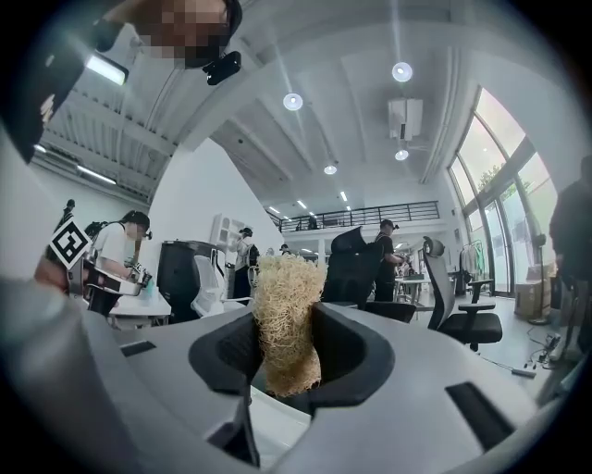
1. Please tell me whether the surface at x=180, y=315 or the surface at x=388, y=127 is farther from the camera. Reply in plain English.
Probably the surface at x=388, y=127.
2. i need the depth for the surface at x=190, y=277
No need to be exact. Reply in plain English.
I'd say 1.2 m.
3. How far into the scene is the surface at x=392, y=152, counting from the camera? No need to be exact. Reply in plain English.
4.0 m.
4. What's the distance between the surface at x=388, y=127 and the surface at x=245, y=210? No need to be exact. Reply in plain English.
That's roughly 5.0 m.
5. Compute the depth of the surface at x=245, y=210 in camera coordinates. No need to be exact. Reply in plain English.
It's about 3.6 m away.
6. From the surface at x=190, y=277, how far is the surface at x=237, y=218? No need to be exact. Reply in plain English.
I'd say 2.3 m.
